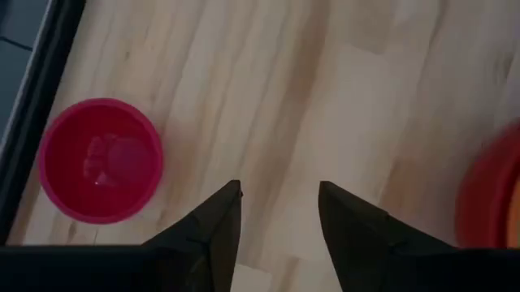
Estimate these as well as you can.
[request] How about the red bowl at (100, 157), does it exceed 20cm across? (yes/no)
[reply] No.
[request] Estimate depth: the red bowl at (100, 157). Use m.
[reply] 0.277m.
